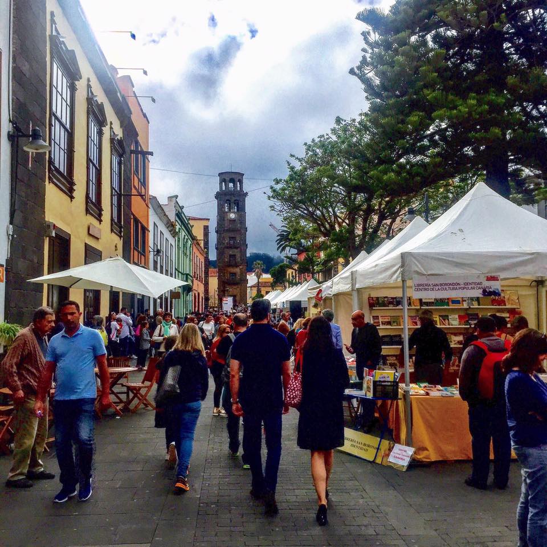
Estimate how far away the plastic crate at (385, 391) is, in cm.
695.3
